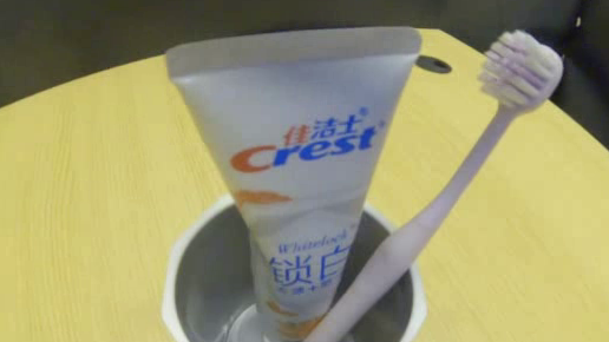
Give me the depth of the spot at (142, 144). In inches, please.

12.9 inches

So how far away from us is the toothpaste at (299, 165) in this picture in inches?

2.8 inches

Find the distance between the spot at (11, 84) and the wooden table at (14, 295). In inches, please.

14.8 inches

Okay, the spot at (583, 151) versus the wooden table at (14, 295): which one's closer to the camera?

the wooden table at (14, 295)

Who's closer to the camera, the spot at (18, 260) or the spot at (171, 113)?

the spot at (18, 260)

